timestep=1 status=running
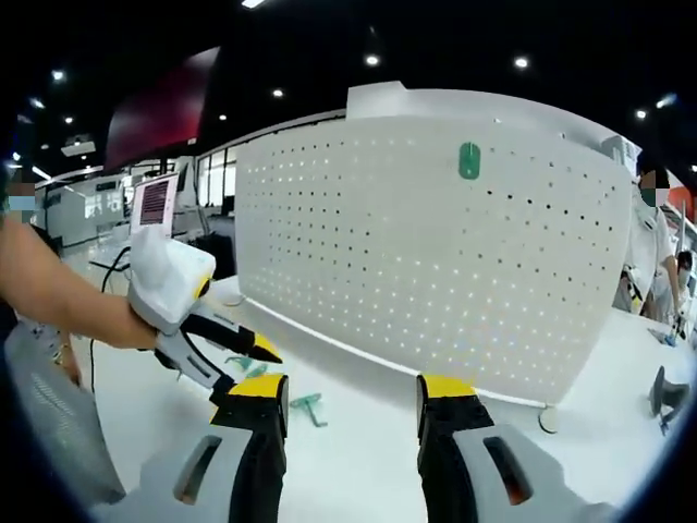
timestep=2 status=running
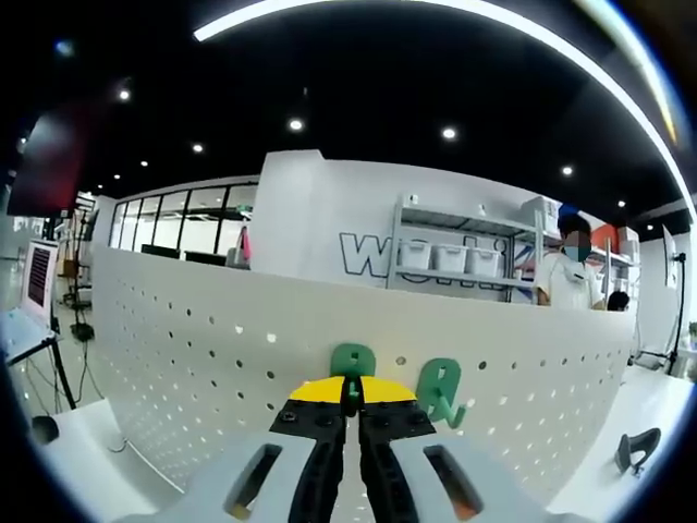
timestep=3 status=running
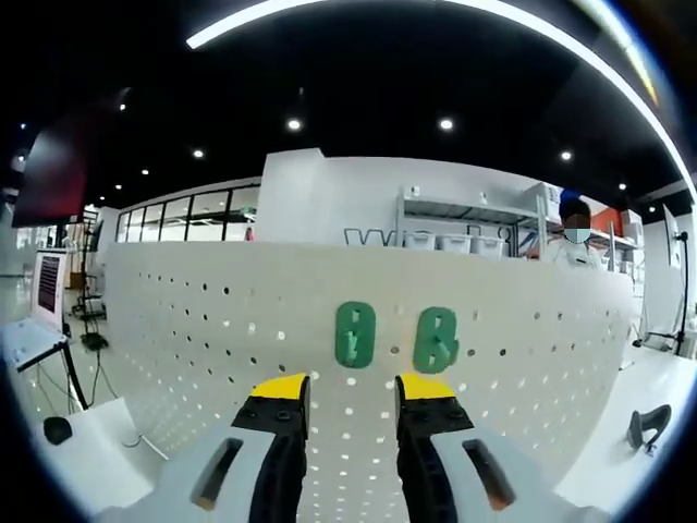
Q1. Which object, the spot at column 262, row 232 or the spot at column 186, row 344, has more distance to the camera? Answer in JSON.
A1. {"answer": "spot at column 262, row 232"}

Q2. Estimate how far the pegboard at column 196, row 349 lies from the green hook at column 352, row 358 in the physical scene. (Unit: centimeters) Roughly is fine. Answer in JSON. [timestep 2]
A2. {"answer_cm": 12}

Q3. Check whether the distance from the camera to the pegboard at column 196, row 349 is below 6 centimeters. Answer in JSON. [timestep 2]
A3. {"answer": false}

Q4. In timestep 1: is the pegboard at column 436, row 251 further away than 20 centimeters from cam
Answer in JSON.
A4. {"answer": true}

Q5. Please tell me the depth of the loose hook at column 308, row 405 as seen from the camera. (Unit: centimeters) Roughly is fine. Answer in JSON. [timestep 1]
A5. {"answer_cm": 25}

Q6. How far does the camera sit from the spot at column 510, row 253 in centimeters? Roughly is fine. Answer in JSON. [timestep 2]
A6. {"answer_cm": 229}

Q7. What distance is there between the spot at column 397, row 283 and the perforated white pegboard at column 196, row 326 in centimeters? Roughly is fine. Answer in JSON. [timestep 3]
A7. {"answer_cm": 17}

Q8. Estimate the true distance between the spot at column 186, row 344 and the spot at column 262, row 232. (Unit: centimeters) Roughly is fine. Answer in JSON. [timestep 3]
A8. {"answer_cm": 257}

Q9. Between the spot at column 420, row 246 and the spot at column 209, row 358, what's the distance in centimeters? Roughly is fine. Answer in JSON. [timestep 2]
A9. {"answer_cm": 197}

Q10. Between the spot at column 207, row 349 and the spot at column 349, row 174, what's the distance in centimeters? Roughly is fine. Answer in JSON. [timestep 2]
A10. {"answer_cm": 276}

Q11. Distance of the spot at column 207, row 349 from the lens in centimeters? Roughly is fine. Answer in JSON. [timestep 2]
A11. {"answer_cm": 14}

